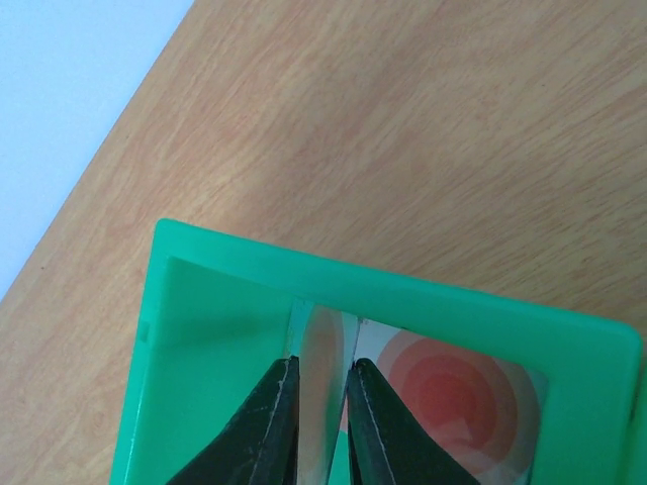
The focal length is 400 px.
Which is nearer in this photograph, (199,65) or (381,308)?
(381,308)

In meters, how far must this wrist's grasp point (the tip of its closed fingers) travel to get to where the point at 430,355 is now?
0.047

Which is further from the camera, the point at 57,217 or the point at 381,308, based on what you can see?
the point at 57,217

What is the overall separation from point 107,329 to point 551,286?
0.898ft

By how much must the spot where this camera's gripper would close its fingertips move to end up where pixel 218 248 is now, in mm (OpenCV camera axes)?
(-28, -32, 11)

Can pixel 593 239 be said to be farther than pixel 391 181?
No

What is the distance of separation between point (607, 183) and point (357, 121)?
0.098 m

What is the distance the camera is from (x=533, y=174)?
0.444ft

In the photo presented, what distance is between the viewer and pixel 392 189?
0.164 m

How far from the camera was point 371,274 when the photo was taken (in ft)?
0.265

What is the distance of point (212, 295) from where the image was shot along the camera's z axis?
12.9 cm

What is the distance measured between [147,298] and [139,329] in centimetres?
1.0

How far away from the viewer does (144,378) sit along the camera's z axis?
0.116m

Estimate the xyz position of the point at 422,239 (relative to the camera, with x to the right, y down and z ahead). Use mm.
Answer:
(40, 0, 155)

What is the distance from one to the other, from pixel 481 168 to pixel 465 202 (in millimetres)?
14

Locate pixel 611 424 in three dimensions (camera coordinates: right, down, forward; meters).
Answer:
(0.042, 0.027, 0.057)

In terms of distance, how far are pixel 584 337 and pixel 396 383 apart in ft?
0.268

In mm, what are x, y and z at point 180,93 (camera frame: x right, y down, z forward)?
(-91, -95, 256)

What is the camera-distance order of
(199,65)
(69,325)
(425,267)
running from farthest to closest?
(69,325) → (199,65) → (425,267)

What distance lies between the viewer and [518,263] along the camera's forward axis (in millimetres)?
135

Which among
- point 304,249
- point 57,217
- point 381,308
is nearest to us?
point 381,308

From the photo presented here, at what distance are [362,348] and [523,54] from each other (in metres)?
0.120

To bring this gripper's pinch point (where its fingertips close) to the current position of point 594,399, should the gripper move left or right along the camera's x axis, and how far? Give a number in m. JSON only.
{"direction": "right", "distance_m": 0.040}

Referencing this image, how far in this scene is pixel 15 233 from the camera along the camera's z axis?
0.341 m

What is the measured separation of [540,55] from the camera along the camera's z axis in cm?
13.8

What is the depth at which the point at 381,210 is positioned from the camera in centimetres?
16.6

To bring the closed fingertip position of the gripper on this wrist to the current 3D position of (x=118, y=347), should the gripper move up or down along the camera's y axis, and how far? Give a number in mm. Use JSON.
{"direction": "down", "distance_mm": 39}
